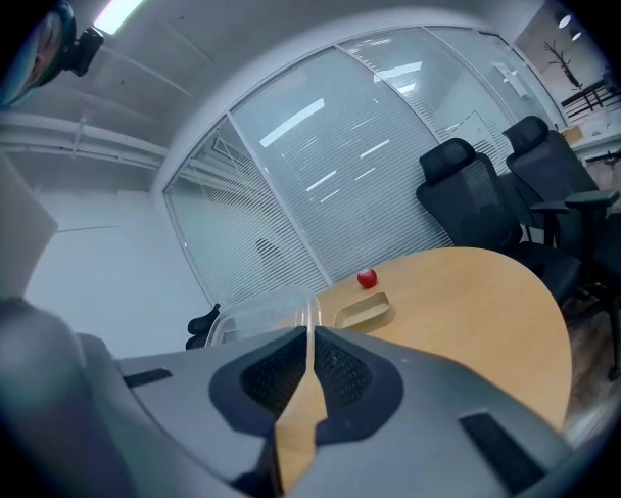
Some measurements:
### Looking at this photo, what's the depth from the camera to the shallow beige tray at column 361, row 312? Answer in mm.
467 mm.

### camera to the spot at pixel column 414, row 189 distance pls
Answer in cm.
Estimated at 80.7 cm.

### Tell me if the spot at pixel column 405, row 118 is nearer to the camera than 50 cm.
No.

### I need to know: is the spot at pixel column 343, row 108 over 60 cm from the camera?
Yes.

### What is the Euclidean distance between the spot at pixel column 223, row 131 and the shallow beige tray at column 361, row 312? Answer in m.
That's roughly 1.649 m.

